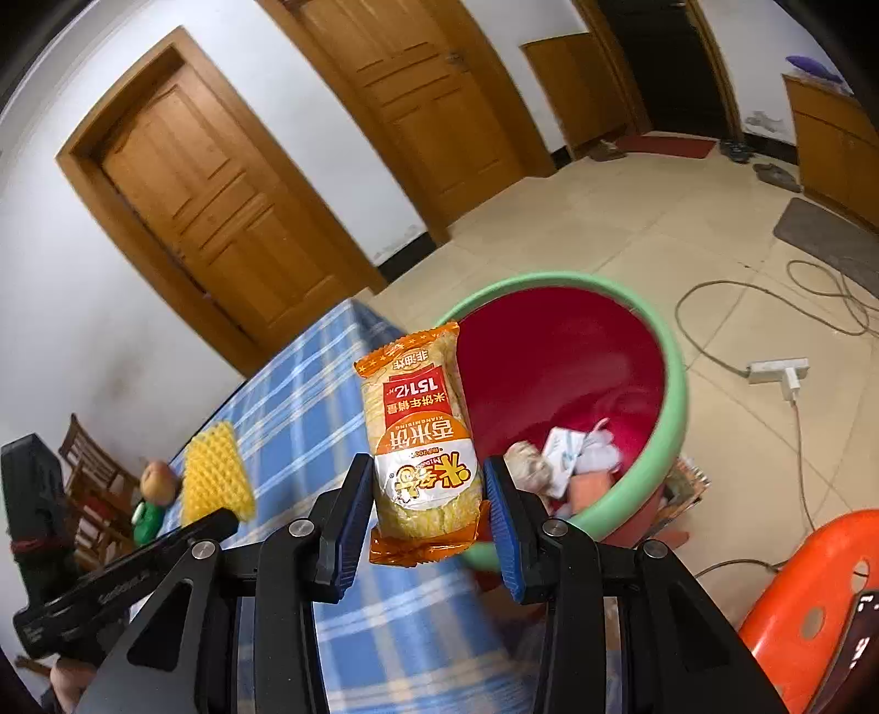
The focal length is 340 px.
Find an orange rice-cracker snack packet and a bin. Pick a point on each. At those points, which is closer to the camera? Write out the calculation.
Orange rice-cracker snack packet: pixel (419, 439), depth ~ 11.5 cm
Bin: pixel (673, 384), depth ~ 15.2 cm
Depths: 11.5 < 15.2
Answer: orange rice-cracker snack packet
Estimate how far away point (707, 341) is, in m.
0.660
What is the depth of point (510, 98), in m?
1.476
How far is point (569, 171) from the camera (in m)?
1.722
